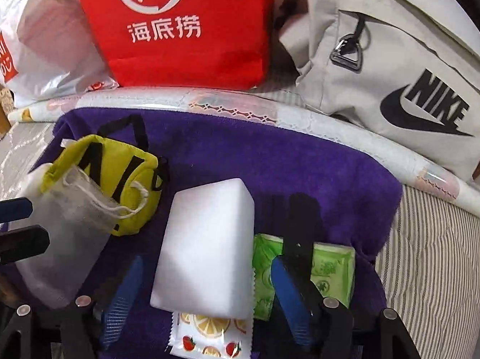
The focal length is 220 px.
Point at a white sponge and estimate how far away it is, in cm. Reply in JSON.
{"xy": [203, 275], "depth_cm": 10.7}
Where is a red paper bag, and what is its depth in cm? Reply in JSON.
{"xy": [169, 20], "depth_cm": 17.9}
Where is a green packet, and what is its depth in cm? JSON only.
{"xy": [333, 262], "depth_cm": 11.9}
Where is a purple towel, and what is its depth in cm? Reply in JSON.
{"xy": [277, 162], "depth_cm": 17.1}
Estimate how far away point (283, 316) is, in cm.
11.5
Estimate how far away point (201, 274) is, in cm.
10.8
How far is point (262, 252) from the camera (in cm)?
13.2
